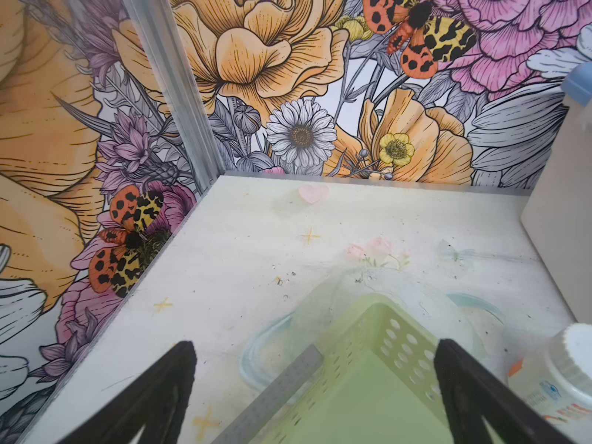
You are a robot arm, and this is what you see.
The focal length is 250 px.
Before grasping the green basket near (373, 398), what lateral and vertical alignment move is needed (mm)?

right: 48 mm and down: 143 mm

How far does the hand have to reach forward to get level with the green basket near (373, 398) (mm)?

64 mm

